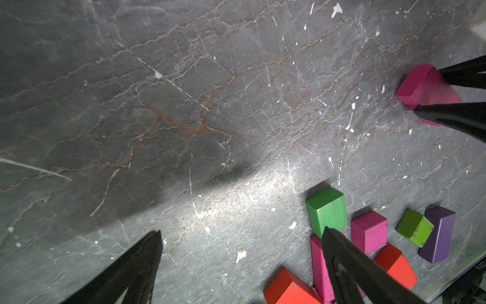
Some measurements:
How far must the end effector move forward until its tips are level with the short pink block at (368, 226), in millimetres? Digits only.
52
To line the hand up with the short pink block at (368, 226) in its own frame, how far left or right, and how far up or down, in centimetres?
right by 12 and down by 5
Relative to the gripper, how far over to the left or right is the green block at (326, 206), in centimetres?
right by 7
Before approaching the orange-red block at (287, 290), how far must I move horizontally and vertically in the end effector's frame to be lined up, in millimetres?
right by 39 and down by 81
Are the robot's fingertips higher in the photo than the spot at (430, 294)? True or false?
true
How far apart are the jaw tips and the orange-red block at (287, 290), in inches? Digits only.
4
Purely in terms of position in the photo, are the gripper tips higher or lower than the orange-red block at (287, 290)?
higher
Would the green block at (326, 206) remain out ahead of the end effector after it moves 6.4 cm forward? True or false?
false
